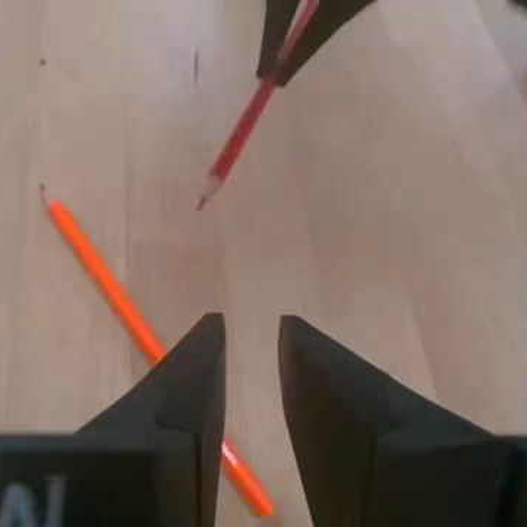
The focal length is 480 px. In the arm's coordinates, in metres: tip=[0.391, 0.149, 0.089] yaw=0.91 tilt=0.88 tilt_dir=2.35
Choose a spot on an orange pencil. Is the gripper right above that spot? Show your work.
Orange pencil: at (111, 293)
Going straight down, the gripper lands at: (198, 423)
Error right in the image ≈ -0.041 m
Error up in the image ≈ 0.052 m
Image right, in the arm's axes = (cos(yaw), sin(yaw)) = (cos(0.91), sin(0.91)) = (0.614, 0.790)
Image up, in the arm's axes = (-sin(yaw), cos(yaw)) = (-0.790, 0.614)
Move = error right × image right + error up × image up = -0.041 × (0.614, 0.790) + 0.052 × (-0.790, 0.614) = (-0.066, 0.000) m
New position = tip + move = (0.391, 0.149) + (-0.066, 0.000) = (0.325, 0.149) m
Distance to move = √((-0.066)² + 0.000²) = 0.066 m
Lined up (within 0.02 m)? 0.066 ≥ 0.02, so no
